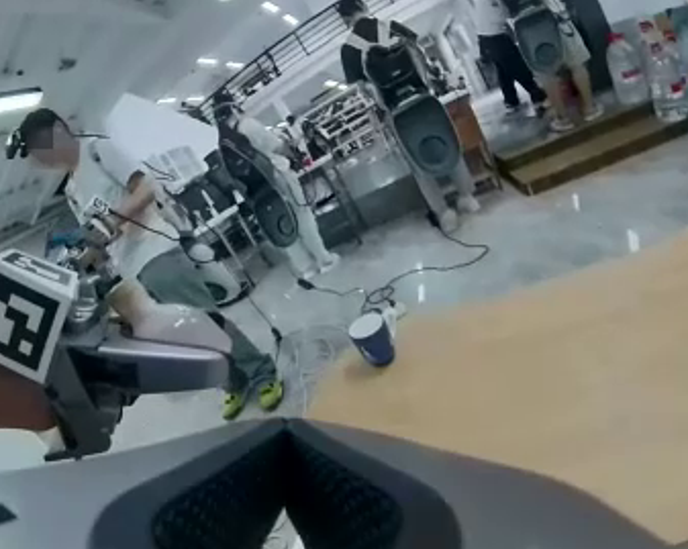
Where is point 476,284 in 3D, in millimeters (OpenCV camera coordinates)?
(659, 53, 1523)

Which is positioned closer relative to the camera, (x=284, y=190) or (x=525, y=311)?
(x=525, y=311)

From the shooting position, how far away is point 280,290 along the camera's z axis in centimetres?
271.1

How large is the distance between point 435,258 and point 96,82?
3.954 m

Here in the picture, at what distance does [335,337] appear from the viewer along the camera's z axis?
1.712 meters

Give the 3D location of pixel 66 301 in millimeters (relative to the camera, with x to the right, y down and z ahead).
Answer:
(-165, 19, 141)

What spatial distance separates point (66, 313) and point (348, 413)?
539 mm

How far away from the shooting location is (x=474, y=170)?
238.3 cm

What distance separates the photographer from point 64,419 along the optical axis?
15.2 centimetres

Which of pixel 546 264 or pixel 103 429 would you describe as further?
pixel 546 264

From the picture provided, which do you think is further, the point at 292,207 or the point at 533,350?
the point at 292,207

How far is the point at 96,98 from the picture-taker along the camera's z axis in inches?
100.72

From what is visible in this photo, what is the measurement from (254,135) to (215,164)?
1552mm

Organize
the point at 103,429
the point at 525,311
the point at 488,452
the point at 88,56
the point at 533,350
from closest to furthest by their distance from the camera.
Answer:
the point at 103,429 → the point at 488,452 → the point at 533,350 → the point at 525,311 → the point at 88,56

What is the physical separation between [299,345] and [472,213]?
5.026 ft

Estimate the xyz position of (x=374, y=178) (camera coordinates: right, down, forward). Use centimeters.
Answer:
(35.0, -104.0, 331.2)

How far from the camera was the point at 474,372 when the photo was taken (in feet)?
1.770

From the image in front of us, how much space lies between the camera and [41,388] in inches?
5.74

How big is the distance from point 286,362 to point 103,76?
3633 millimetres

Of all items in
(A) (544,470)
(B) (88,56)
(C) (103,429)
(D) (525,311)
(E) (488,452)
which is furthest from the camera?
(B) (88,56)

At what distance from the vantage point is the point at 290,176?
221.3 cm

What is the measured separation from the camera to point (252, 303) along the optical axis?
278.7 centimetres

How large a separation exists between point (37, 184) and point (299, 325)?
4579mm
